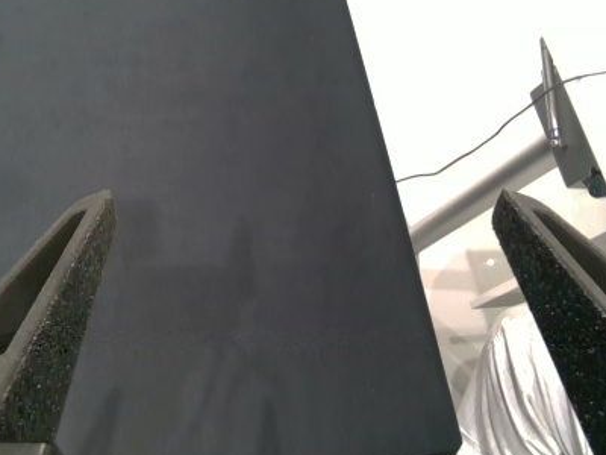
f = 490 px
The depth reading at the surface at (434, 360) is 0.418 m.
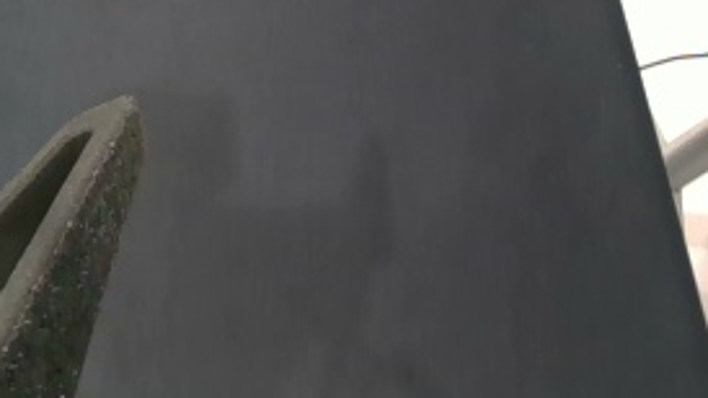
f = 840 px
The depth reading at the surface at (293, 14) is 0.412 m.
